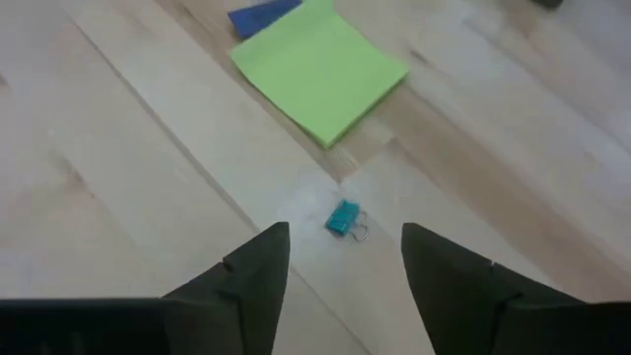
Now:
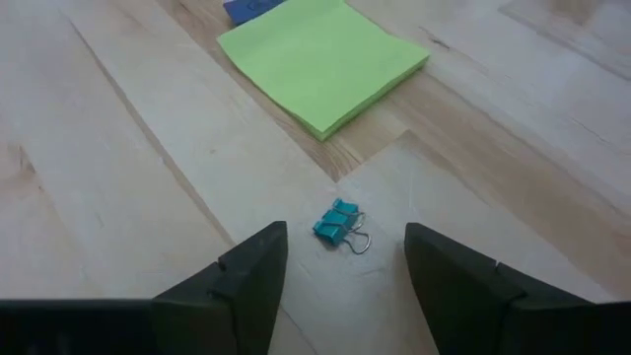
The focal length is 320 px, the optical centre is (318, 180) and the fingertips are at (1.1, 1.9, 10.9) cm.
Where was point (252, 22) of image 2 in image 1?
[259, 35]
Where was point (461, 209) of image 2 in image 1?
[435, 205]
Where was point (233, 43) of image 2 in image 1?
[243, 58]
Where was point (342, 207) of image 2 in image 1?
[346, 206]
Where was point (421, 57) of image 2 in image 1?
[403, 73]
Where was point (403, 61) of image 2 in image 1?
[389, 77]
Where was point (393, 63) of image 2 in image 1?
[381, 79]
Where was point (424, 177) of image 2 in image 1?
[406, 179]
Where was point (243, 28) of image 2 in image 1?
[250, 42]
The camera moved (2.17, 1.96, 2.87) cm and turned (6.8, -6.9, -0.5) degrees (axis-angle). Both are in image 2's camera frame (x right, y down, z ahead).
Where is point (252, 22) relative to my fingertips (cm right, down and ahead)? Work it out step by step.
Match in image 1: (259, 35)
Lens distortion: small
Corrected for the turn = (259, 35) rotated by (-6.8, 6.9, 0.5) degrees = (301, 80)
Disparity in y = 80 − 22 = 58 px
Pixels from centre = 80 − 180 = -100 px
Depth = (focal length × move down − pixels from centre × move ahead) / disparity = (320 × 1.96 − (-100) × 2.87) / 58 = (627.2 − (-287)) / 58 = 914.2 / 58 = 15.8 cm
Right of the camera = (x − centre x) × depth / focal length = (252 − 318) × 15.8 / 320 = -3.3 cm
Down from the camera = (y − centre y) × depth / focal length = (22 − 180) × 15.8 / 320 = -7.8 cm
From the fingertips = (right, down, depth) − fingertips = (-3.3, -7.8, 15.8) − (1.1, 1.9, 10.9) = (-4.4, -9.7, 4.9) cm
Between the fingers? no
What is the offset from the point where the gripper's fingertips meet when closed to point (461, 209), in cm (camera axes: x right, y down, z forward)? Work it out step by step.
Match in image 1: (435, 205)
Lens distortion: small
Corrected for the turn = (435, 205) rotated by (-6.8, 6.9, 0.5) degrees = (483, 248)
Disparity in y = 248 − 209 = 39 px
Pixels from centre = 248 − 180 = 68 px
Depth = (focal length × move down − pixels from centre × move ahead) / disparity = (320 × 1.96 − 68 × 2.87) / 39 = (627.2 − 195.16) / 39 = 432.04 / 39 = 11.1 cm
Right of the camera = (x − centre x) × depth / focal length = (461 − 318) × 11.1 / 320 = 5.0 cm
Down from the camera = (y − centre y) × depth / focal length = (209 − 180) × 11.1 / 320 = 1.0 cm
From the fingertips = (right, down, depth) − fingertips = (5.0, 1.0, 11.1) − (1.1, 1.9, 10.9) = (3.9, -0.9, 0.2) cm
Between the fingers? maybe
